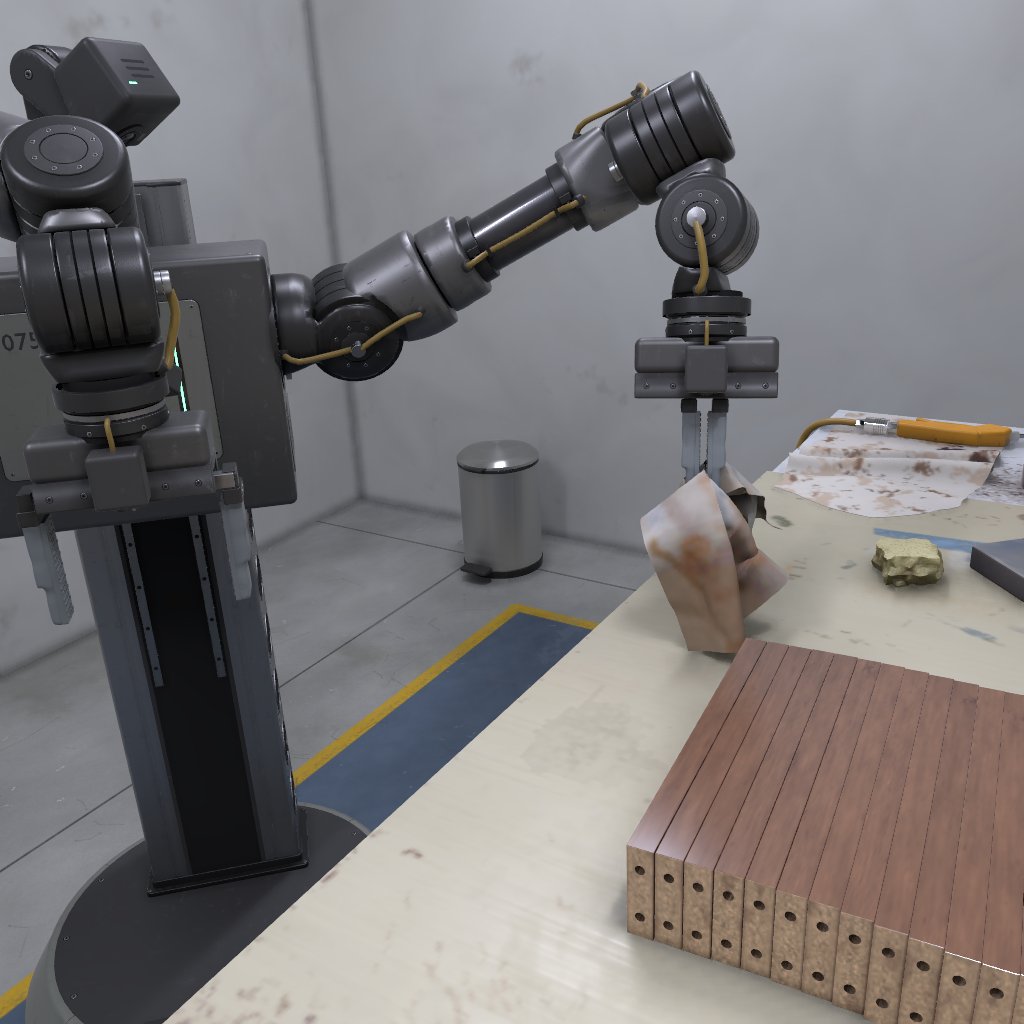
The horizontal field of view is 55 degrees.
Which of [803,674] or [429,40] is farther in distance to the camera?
[429,40]

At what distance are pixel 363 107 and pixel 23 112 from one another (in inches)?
41.78

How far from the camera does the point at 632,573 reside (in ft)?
9.672

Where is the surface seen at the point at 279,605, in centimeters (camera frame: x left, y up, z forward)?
(68.3, -27.5, 286.1)

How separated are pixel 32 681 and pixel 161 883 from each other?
4.338 feet

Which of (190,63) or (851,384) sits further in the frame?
(190,63)

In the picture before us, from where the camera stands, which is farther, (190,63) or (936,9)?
(190,63)

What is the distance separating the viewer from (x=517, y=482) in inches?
112.50

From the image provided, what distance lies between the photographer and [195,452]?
0.630 metres

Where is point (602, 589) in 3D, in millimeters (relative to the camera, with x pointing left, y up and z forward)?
(-266, -227, 2856)

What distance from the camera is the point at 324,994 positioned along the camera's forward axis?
510 millimetres

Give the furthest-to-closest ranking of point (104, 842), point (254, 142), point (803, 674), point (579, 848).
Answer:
1. point (254, 142)
2. point (104, 842)
3. point (803, 674)
4. point (579, 848)

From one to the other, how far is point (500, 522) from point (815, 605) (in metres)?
2.026

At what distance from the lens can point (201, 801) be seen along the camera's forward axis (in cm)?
139.0

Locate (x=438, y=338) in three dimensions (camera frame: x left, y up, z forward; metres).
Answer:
(0.244, 0.576, 3.232)

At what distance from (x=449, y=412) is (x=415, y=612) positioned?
2.708ft

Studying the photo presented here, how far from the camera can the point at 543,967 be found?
20.44 inches

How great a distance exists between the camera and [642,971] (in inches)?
20.22

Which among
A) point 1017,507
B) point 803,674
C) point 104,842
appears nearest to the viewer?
point 803,674

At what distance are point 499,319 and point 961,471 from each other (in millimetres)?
2065

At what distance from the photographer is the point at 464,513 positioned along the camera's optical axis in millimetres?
2950

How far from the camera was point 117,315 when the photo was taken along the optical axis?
58.5 cm

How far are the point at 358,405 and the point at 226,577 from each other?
230.0 cm
